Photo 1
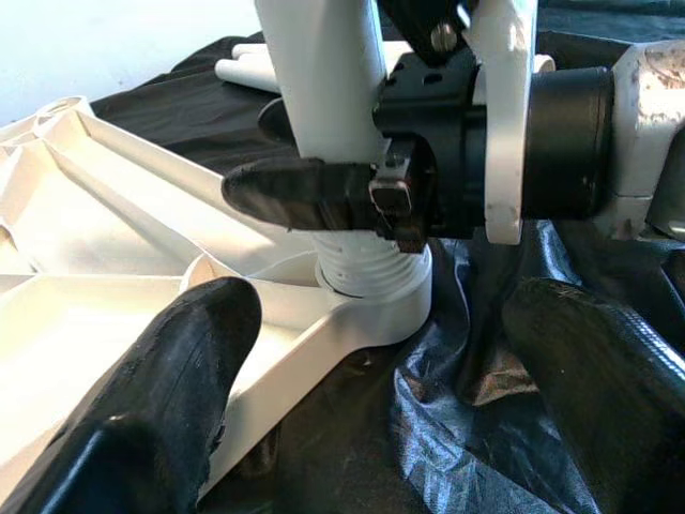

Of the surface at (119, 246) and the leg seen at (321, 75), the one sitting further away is the surface at (119, 246).
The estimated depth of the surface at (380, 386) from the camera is 0.182 metres.
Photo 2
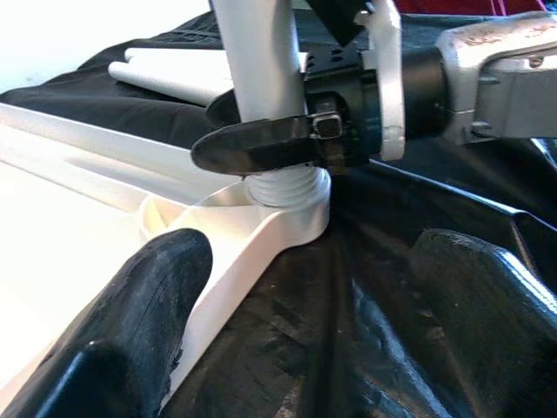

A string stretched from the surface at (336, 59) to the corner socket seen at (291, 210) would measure 0.084 metres.
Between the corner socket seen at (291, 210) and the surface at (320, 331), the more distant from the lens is the corner socket seen at (291, 210).
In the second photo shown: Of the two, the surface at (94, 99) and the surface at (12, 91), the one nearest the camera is the surface at (94, 99).
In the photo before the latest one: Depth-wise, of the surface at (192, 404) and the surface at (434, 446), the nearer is the surface at (192, 404).
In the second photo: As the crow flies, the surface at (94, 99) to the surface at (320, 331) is 0.444 metres.
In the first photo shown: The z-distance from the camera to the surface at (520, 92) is 0.107 metres.
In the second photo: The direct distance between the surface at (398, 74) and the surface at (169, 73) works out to 0.363 metres.
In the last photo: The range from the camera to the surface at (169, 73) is 0.444 metres.
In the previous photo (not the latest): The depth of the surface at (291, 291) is 0.212 metres.
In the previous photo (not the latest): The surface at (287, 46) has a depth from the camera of 0.132 metres.
